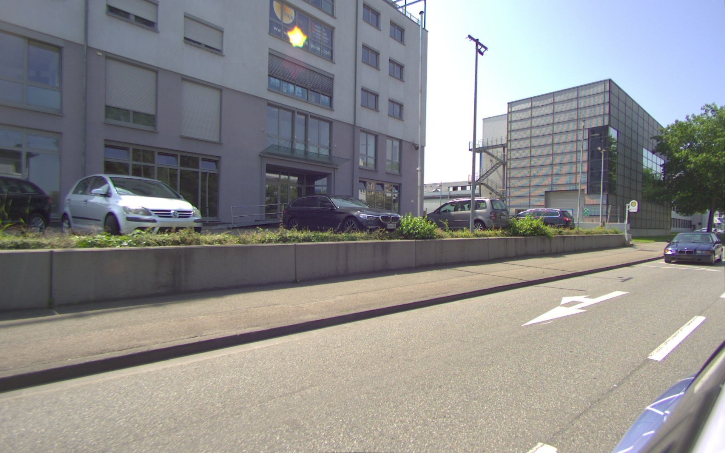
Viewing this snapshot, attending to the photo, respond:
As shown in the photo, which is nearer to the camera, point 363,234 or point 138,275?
point 138,275

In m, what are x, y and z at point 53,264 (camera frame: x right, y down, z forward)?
(-4.57, 0.60, 5.62)

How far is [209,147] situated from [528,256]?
50.3 ft

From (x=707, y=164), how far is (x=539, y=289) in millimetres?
43622

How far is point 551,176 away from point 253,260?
41.7m

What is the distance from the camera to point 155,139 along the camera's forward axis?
1646 cm

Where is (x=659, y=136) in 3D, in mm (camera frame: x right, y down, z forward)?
(33698, -9207, 41791)

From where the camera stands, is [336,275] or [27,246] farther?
[336,275]

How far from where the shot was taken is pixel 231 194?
1909 centimetres

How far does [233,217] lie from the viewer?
19.2m

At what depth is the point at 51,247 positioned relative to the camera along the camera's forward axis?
19.3 feet

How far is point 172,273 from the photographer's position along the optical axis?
21.8 ft

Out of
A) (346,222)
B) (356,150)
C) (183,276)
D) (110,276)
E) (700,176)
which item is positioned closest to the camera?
(110,276)

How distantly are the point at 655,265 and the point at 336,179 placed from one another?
16786 mm

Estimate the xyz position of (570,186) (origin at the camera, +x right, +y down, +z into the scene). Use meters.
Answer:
(22.83, -3.72, 40.16)

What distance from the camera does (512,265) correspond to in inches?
493

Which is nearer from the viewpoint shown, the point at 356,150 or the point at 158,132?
the point at 158,132

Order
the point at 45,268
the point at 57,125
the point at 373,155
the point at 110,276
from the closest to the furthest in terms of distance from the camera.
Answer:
the point at 45,268, the point at 110,276, the point at 57,125, the point at 373,155

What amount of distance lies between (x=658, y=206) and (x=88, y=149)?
2523 inches

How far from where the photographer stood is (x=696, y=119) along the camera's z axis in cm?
4008

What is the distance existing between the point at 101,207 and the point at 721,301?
12.7 metres

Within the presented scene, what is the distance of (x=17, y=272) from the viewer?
5.31 metres

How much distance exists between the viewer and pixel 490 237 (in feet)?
45.8
